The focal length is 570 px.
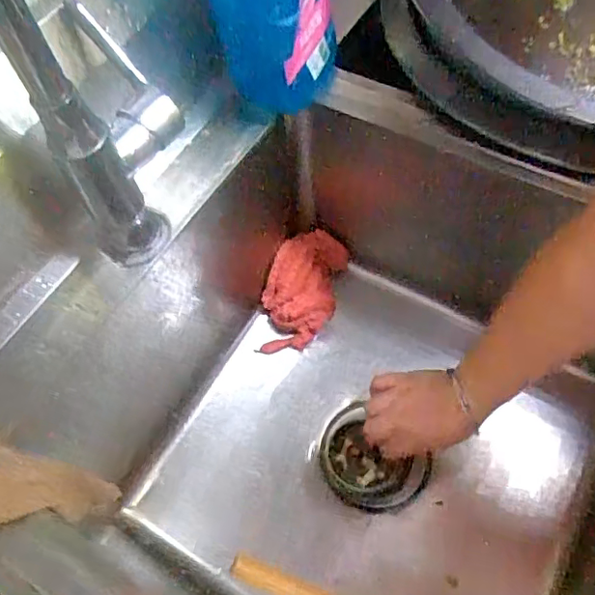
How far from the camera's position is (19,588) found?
0.334 meters

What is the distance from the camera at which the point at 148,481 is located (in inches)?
23.71

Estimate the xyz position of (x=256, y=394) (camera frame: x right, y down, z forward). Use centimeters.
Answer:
(-4.7, 11.1, 65.0)

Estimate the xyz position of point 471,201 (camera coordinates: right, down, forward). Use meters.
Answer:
(0.170, -0.094, 0.553)

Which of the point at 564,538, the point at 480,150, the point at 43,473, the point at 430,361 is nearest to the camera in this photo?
the point at 43,473

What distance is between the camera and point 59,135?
0.353 m

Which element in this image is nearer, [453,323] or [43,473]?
[43,473]

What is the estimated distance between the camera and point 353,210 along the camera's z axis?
2.083ft

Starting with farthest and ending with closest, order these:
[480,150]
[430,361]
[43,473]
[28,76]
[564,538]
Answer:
[430,361] → [564,538] → [480,150] → [43,473] → [28,76]

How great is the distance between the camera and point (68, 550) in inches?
13.72

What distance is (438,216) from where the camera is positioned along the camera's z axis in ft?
1.927

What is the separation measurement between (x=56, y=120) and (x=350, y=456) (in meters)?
0.403

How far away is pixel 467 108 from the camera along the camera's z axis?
0.467 metres

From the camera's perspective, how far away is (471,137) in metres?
0.485

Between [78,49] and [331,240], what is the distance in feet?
1.175

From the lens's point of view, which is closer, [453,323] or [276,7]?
[276,7]

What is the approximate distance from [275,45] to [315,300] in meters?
0.301

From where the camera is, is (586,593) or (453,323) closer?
(586,593)

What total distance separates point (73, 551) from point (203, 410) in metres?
0.293

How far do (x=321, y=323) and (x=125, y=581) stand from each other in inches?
15.21

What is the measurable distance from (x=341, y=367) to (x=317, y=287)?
101mm

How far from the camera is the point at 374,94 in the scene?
1.720ft

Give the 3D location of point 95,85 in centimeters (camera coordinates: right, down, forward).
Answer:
(-15.4, -16.1, 43.2)
